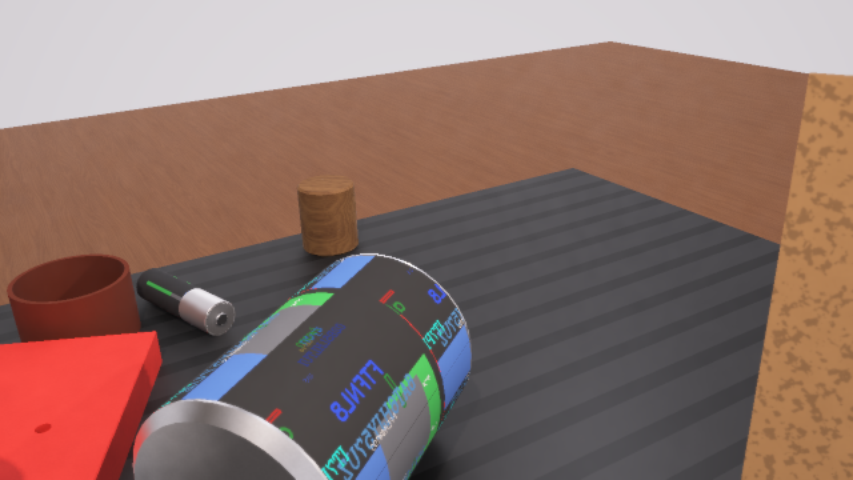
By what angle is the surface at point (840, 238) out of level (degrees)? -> 90 degrees
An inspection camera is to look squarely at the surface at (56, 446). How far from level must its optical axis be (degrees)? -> 90 degrees
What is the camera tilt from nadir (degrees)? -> 67 degrees
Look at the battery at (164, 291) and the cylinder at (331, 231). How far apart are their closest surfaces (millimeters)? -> 83 millimetres
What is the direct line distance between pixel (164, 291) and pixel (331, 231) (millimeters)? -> 107 millimetres
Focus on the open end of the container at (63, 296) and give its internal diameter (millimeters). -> 51 millimetres
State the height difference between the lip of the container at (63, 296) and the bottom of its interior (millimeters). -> 28 millimetres
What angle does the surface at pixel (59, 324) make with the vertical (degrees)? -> 0 degrees
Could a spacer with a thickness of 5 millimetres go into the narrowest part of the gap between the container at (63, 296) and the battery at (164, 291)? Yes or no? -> yes
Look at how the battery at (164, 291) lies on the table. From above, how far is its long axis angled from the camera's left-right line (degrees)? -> 41 degrees
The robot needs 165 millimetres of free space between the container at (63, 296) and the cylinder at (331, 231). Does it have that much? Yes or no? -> no
